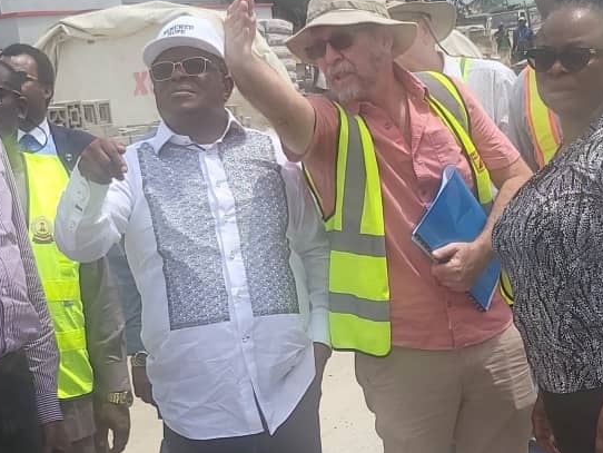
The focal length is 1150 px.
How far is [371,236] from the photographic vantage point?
329 cm

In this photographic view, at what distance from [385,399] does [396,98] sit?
0.89 meters

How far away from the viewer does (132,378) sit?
3.73 meters

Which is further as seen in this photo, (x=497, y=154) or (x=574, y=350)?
(x=497, y=154)

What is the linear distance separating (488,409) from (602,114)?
3.48ft

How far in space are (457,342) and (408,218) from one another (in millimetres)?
382

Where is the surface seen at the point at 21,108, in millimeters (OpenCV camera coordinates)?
(-936, -394, 3864)

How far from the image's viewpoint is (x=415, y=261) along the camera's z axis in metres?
3.31

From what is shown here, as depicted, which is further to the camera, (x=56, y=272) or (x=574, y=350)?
(x=56, y=272)

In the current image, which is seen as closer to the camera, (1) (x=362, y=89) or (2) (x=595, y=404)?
(2) (x=595, y=404)

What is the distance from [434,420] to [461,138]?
84cm

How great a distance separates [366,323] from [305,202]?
0.41m

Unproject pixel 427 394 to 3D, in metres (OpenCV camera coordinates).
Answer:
(0.37, 0.49, 3.32)

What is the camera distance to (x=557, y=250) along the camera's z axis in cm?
265

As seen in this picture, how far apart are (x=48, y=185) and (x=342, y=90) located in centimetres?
104

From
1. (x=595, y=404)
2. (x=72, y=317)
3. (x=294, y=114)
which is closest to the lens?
(x=595, y=404)

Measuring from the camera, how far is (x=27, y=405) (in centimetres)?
305

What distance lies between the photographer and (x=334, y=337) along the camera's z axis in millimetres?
3359

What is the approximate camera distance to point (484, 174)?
11.5 ft

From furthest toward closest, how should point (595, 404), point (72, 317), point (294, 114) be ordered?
1. point (72, 317)
2. point (294, 114)
3. point (595, 404)

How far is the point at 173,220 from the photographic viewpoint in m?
3.23

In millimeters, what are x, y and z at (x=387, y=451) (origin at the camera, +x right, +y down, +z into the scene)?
(260, 675, 3440)

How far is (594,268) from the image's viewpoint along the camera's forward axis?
2615 mm
